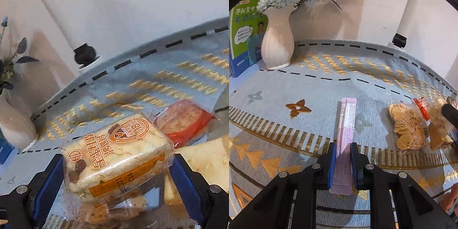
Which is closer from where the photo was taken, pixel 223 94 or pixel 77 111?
pixel 223 94

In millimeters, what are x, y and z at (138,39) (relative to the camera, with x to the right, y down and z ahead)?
(44, -139, 271)

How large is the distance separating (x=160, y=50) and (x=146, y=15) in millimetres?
92

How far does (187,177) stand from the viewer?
8.0 centimetres

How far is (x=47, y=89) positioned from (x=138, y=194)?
362 millimetres

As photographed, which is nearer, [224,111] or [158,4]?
[224,111]

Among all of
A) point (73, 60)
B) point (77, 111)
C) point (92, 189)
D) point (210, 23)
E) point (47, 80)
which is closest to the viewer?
point (92, 189)

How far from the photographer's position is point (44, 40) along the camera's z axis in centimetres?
31.7

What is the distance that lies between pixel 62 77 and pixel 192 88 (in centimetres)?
29.0

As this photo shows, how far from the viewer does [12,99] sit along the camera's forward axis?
0.460 metres

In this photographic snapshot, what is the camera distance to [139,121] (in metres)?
0.118

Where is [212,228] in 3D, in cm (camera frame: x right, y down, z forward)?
(4.0, 4.6, 4.3)

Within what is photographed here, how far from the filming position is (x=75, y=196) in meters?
0.095

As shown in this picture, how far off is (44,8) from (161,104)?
1.012ft

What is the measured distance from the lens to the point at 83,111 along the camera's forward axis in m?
0.285

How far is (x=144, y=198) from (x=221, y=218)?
10.2cm

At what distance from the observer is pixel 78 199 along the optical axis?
0.096 m

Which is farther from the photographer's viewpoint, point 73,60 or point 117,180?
point 73,60

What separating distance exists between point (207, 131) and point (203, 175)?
3.21 inches

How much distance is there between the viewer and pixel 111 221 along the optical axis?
130 millimetres

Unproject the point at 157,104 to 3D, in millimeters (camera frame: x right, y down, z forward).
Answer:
(66, -15, 240)

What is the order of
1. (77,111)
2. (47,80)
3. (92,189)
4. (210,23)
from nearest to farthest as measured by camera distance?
1. (92,189)
2. (210,23)
3. (77,111)
4. (47,80)

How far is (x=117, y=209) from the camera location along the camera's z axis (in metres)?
0.128
